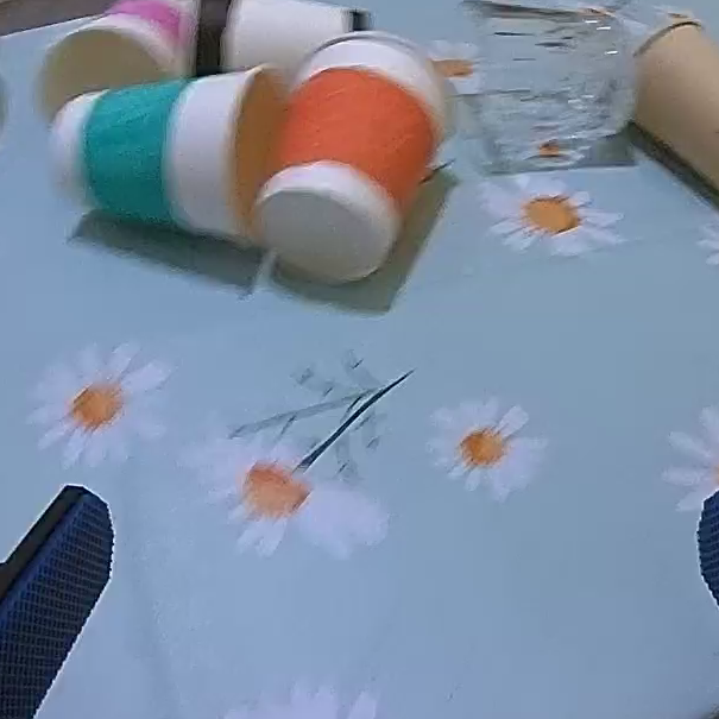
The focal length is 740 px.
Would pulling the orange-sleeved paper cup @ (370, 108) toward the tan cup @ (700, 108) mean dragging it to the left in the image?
no
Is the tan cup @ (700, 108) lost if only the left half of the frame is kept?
yes
